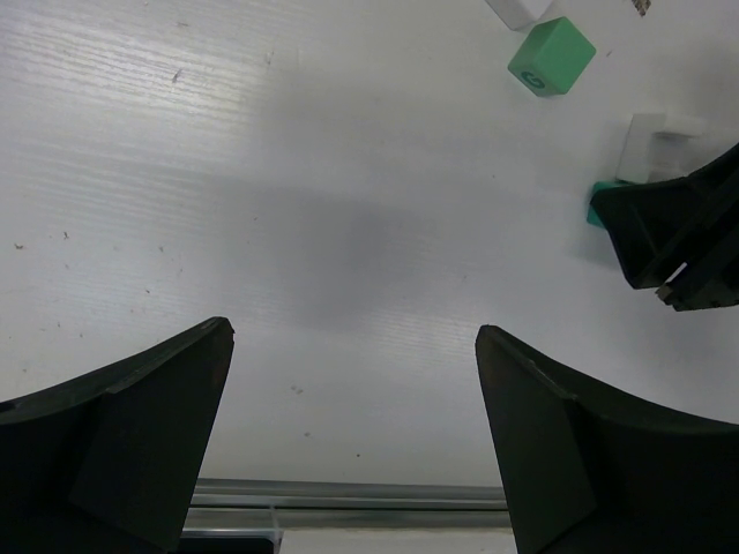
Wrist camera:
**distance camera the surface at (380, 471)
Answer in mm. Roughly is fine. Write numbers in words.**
three hundred sixty-six millimetres

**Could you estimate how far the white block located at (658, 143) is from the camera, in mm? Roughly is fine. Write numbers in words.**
three hundred twelve millimetres

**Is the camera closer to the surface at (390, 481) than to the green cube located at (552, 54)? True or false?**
false

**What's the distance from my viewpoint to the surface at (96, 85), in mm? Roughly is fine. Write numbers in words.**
two hundred thirty-five millimetres

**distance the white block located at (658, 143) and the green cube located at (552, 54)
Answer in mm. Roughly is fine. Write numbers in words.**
one hundred twenty-one millimetres

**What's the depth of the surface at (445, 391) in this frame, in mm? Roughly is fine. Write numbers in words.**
three hundred fifty millimetres

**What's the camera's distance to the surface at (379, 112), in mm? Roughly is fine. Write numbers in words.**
two hundred sixty-nine millimetres

